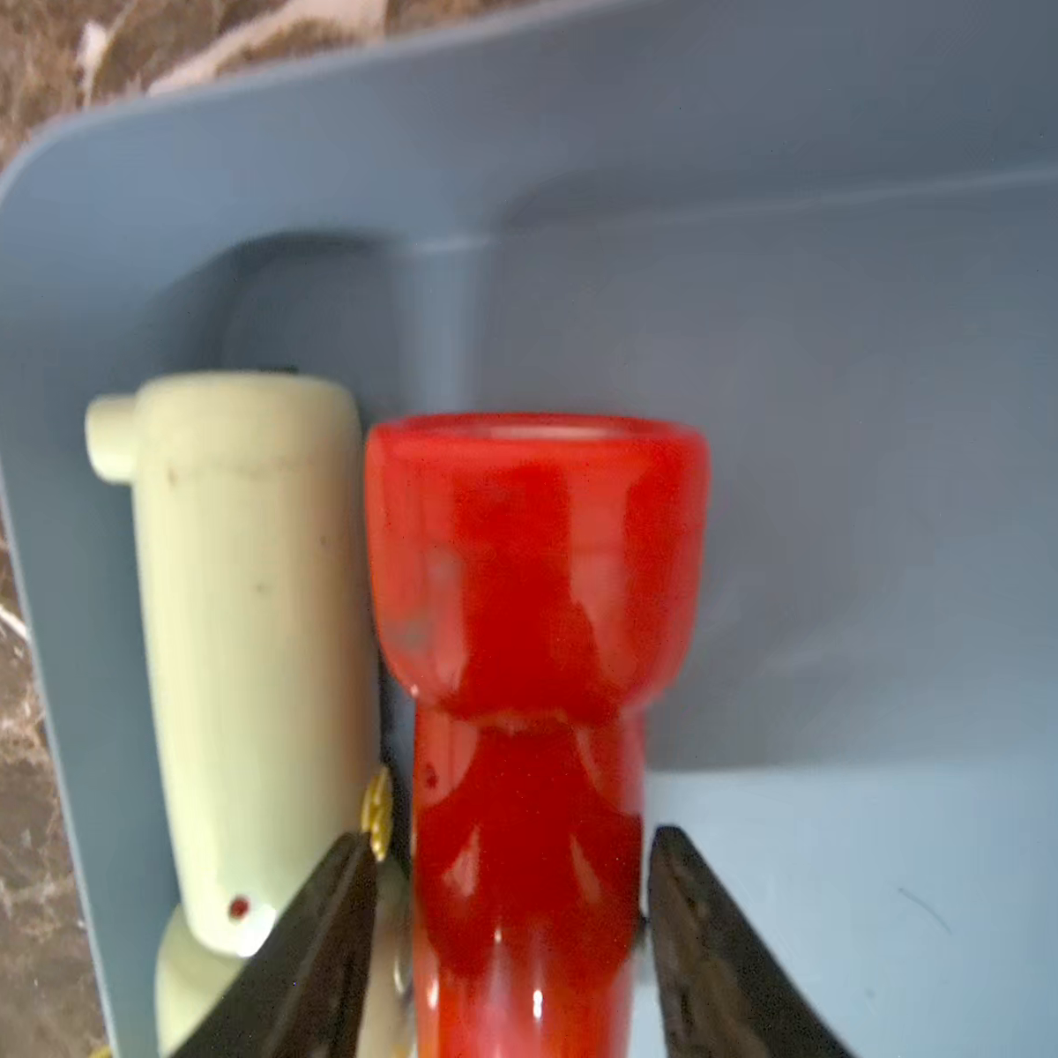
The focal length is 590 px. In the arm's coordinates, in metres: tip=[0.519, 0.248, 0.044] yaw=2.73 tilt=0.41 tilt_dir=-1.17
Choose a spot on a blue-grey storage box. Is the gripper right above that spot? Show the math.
Blue-grey storage box: at (943, 244)
Going straight down, the gripper lands at: (512, 864)
Offset right in the picture ≈ 0.056 m
Offset up in the picture ≈ 0.089 m
Picture right, in the arm's axes = (cos(yaw), sin(yaw)) = (cos(2.73), sin(2.73)) = (-0.916, 0.400)
Picture up, in the arm's axes = (-sin(yaw), cos(yaw)) = (-0.400, -0.916)
Move = offset right × picture right + offset up × picture up = 0.056 × (-0.916, 0.400) + 0.089 × (-0.400, -0.916) = (-0.087, -0.059) m
New position = tip + move = (0.519, 0.248) + (-0.087, -0.059) = (0.432, 0.189) m
Distance to move = √((-0.087)² + (-0.059)²) = 0.105 m
Lined up (within 0.02 m)? 0.105 ≥ 0.02, so no
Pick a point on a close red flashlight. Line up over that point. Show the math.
Close red flashlight: at (538, 519)
Going straight down, the gripper lands at: (512, 864)
Offset right in the picture ≈ 0.008 m
Offset up in the picture ≈ 0.056 m
Picture right, in the arm's axes = (cos(yaw), sin(yaw)) = (cos(2.73), sin(2.73)) = (-0.916, 0.400)
Picture up, in the arm's axes = (-sin(yaw), cos(yaw)) = (-0.400, -0.916)
Move = offset right × picture right + offset up × picture up = 0.008 × (-0.916, 0.400) + 0.056 × (-0.400, -0.916) = (-0.030, -0.048) m
New position = tip + move = (0.519, 0.248) + (-0.030, -0.048) = (0.489, 0.200) m
Distance to move = √((-0.030)² + (-0.048)²) = 0.057 m
Lined up before the move (within 0.02 m)? 0.057 ≥ 0.02, so no
